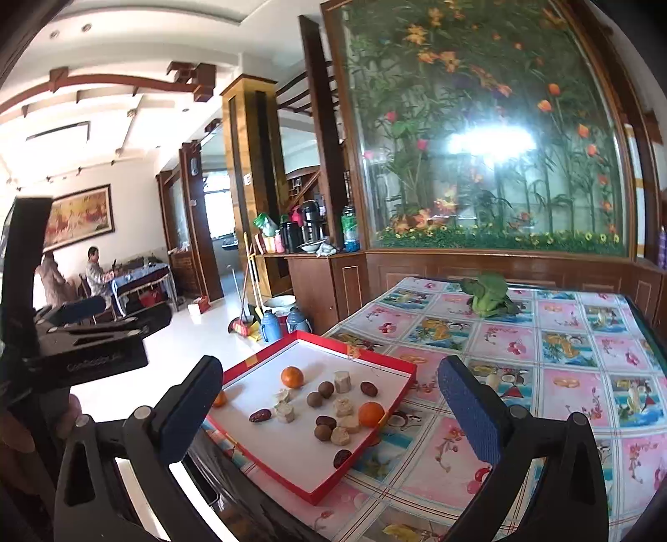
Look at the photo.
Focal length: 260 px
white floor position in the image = 163,358
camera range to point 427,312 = 0.597 m.
